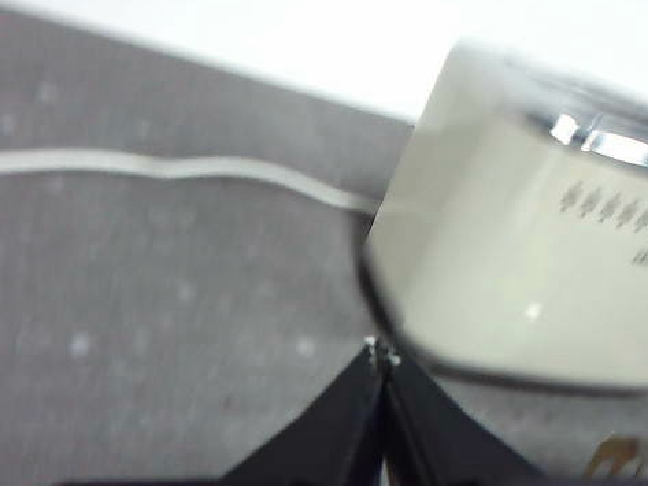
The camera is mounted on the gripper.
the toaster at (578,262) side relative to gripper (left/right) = Right.
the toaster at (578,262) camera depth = 36.0 cm.
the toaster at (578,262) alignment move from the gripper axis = Right: 11.3 cm, then down: 6.9 cm.
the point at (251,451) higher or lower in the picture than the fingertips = Lower.
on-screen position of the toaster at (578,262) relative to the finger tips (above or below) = Above.
